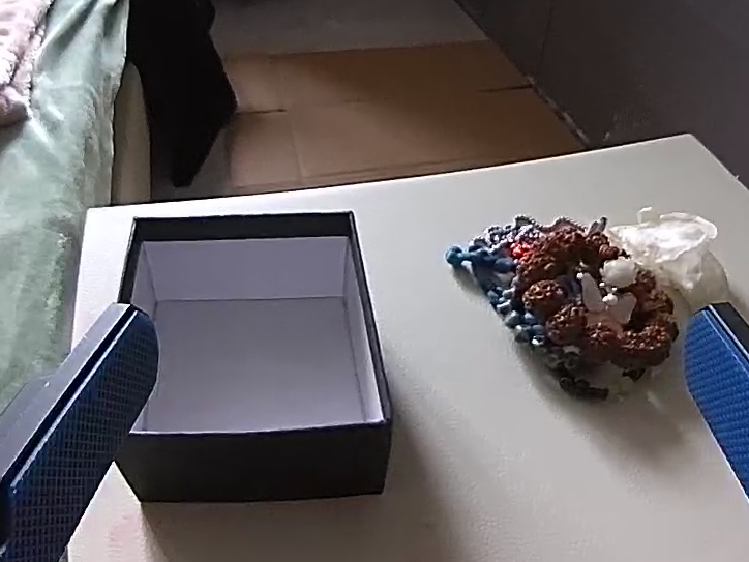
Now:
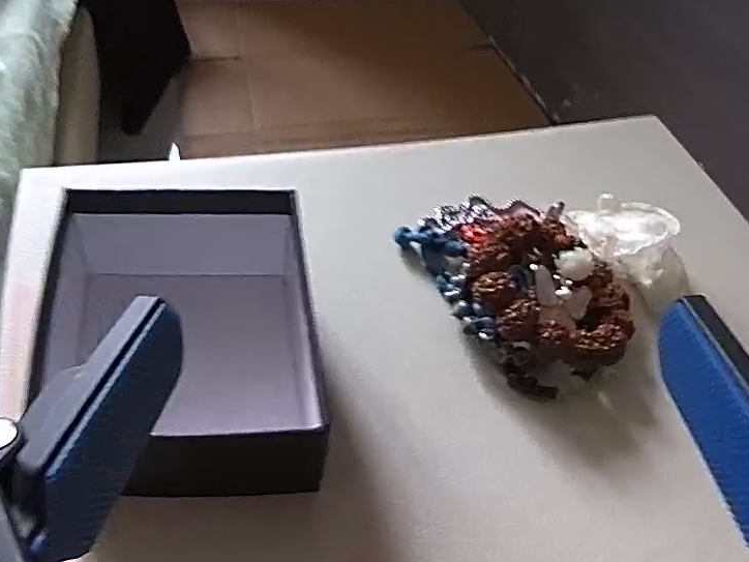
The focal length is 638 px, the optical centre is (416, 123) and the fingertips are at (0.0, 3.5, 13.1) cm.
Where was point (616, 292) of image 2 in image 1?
[659, 296]
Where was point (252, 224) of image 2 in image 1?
[313, 245]
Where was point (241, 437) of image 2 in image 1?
[307, 432]
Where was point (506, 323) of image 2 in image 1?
[556, 327]
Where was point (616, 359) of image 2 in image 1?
[661, 360]
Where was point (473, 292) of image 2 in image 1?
[523, 301]
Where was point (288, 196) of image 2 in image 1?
[345, 217]
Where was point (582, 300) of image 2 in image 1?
[628, 306]
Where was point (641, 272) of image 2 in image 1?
[683, 277]
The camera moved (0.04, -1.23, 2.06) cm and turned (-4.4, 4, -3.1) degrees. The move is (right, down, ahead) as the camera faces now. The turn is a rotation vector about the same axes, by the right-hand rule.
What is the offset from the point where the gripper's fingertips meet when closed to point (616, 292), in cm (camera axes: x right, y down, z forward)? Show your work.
Same point in image 1: (659, 296)
Lens distortion: too large to triangulate
Estimated depth ~ 30.4 cm
Right of the camera ~ 10.1 cm
Down from the camera ~ 8.6 cm
Offset = (right, down, depth) - fingertips = (10.1, 8.6, 30.4) - (0.0, 3.5, 13.1) = (10.1, 5.1, 17.3) cm
Between the fingers? no
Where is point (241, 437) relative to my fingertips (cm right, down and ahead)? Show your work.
Same point in image 1: (307, 432)
Lens distortion: too large to triangulate
Estimated depth ~ 17.7 cm
Right of the camera ~ -5.5 cm
Down from the camera ~ 9.8 cm
Offset = (right, down, depth) - fingertips = (-5.5, 9.8, 17.7) - (0.0, 3.5, 13.1) = (-5.5, 6.3, 4.6) cm
Between the fingers? no
